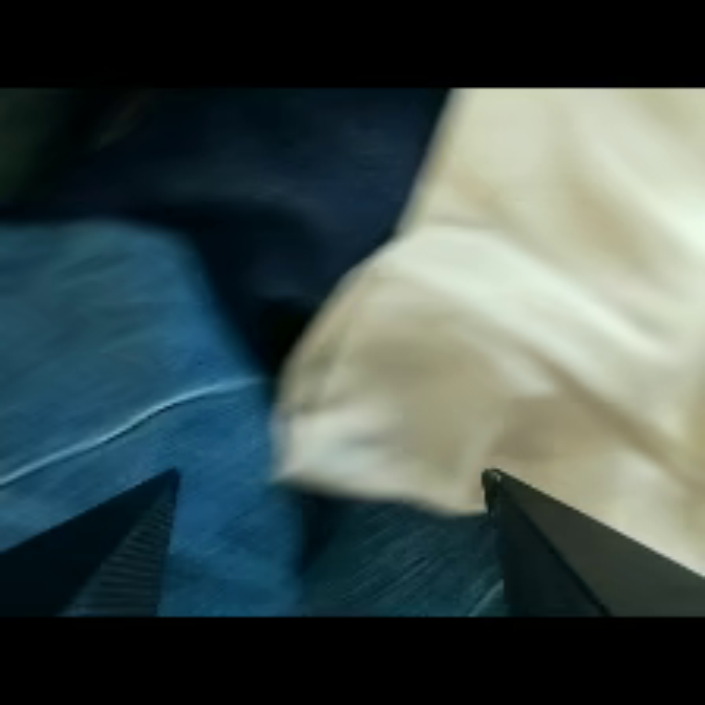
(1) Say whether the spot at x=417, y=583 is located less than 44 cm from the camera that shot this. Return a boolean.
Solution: true
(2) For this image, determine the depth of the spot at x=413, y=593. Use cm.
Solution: roughly 22.0 cm
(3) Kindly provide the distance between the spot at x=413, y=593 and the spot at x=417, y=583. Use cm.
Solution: roughly 0.3 cm
